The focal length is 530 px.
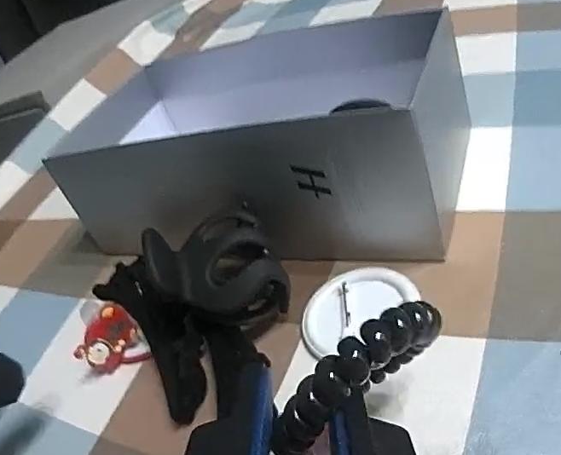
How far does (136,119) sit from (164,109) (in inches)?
0.85

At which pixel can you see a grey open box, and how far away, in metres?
(280, 165), 0.185 metres

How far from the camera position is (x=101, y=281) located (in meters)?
0.257

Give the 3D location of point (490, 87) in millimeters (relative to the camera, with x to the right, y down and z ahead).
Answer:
(117, -79, 271)

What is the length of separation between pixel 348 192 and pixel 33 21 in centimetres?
272.6

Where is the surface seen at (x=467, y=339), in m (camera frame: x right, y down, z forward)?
(0.060, 0.036, 0.158)

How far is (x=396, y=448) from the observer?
0.087 metres

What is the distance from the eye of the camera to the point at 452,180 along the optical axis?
0.198m

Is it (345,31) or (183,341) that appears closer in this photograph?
(183,341)

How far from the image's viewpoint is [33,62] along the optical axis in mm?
666

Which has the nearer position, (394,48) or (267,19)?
(394,48)

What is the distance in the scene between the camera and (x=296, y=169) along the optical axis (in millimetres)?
183

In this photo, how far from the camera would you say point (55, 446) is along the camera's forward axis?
18.1 centimetres

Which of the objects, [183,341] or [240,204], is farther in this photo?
[240,204]

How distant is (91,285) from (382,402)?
169 millimetres

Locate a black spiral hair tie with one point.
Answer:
[378,344]

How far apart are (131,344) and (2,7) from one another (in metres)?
2.846

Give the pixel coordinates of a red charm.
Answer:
(109, 340)

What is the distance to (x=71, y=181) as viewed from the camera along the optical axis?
240mm

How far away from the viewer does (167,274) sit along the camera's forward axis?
17.4cm
